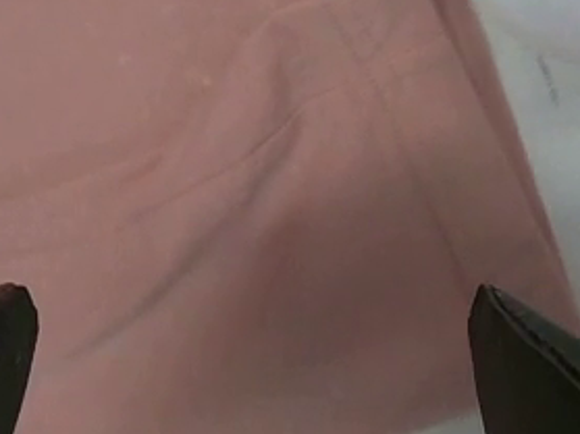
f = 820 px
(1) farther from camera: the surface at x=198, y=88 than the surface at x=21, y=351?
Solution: Yes.
